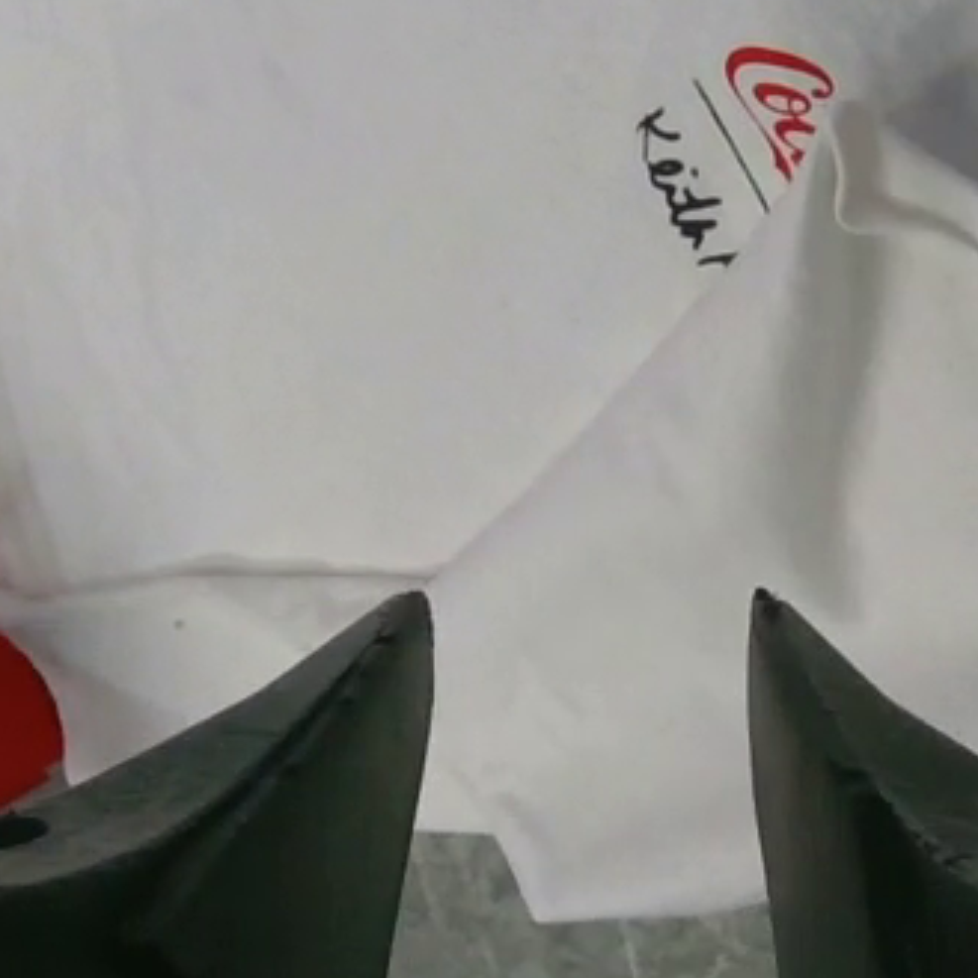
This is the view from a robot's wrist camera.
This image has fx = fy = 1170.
- distance from fingertips to the white cloth at 269,141 (centimeters): 21.5
